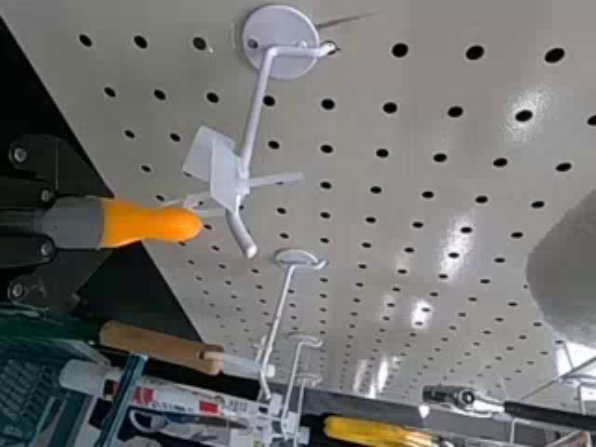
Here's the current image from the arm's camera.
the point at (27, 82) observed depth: 233 mm
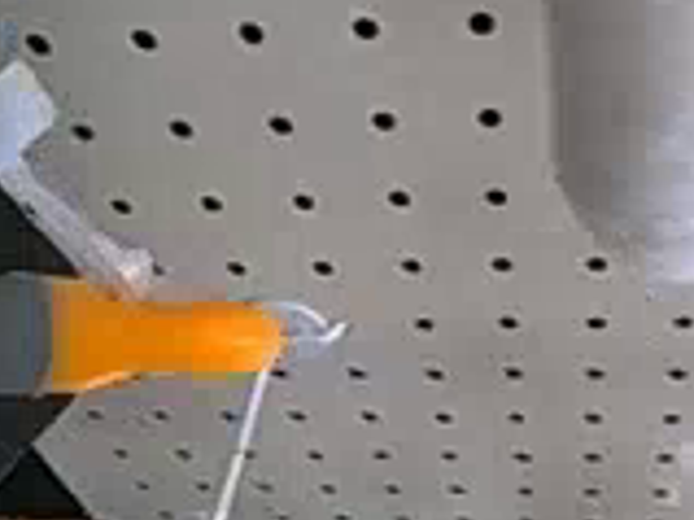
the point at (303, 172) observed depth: 278 mm
